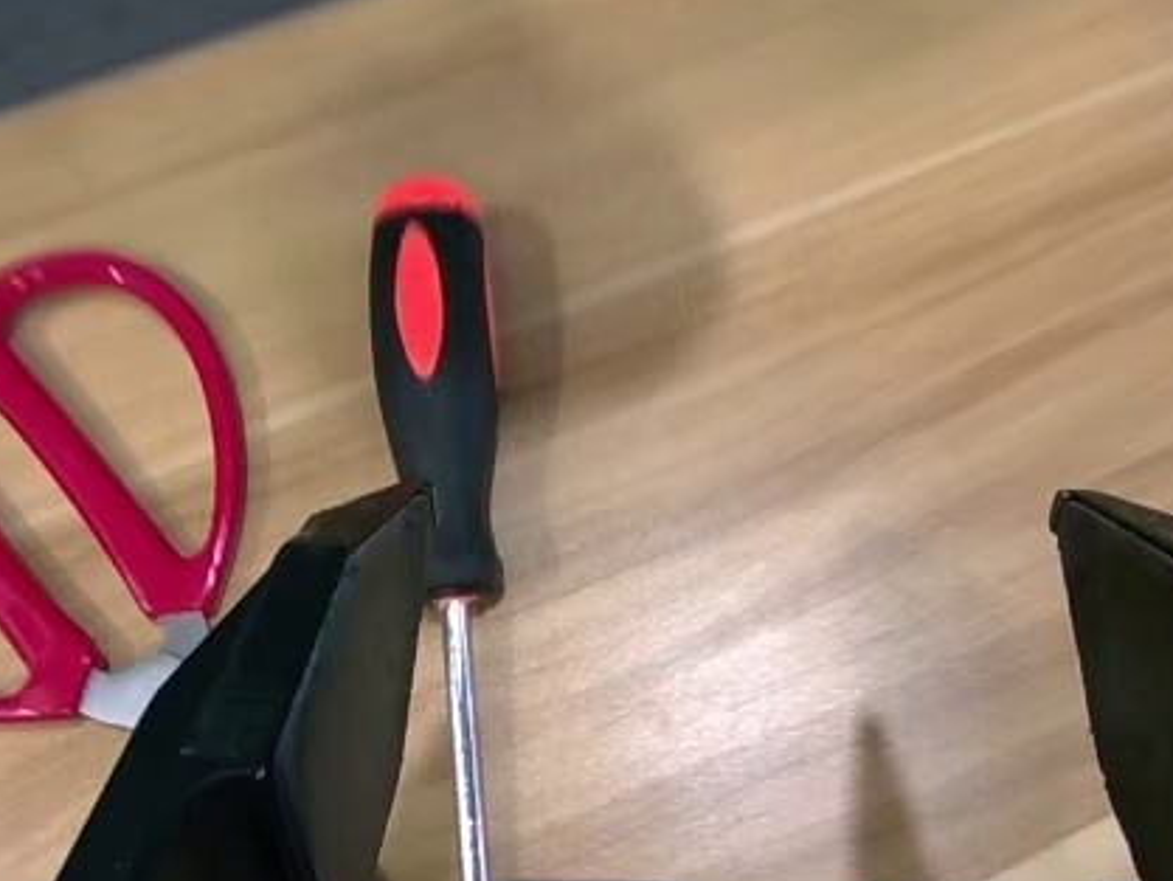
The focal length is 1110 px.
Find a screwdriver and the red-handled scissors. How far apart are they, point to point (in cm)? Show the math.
Screwdriver: pixel (434, 344), depth ≈ 21.0 cm
Red-handled scissors: pixel (178, 589), depth ≈ 21.2 cm
Gap in the image plane ≈ 6.8 cm
Depth gap = 21.2 - 21.0 = 0.2 cm
Straight-line distance = sqrt(gap in the image plane^2 + depth gap^2) = sqrt(6.8^2 + 0.2^2) = 6.8 cm
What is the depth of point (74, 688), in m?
0.20
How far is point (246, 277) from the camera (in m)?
0.24
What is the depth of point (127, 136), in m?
0.25
